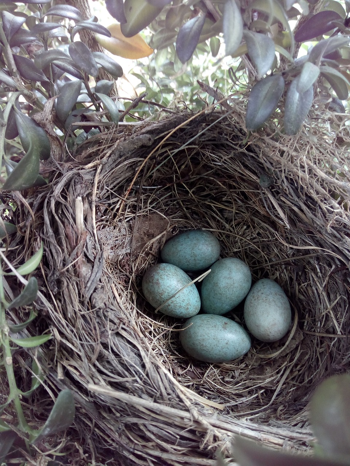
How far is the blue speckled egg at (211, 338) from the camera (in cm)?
15.5
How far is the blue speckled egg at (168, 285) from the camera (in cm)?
16.1
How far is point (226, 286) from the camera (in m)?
0.169
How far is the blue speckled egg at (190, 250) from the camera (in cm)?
17.5
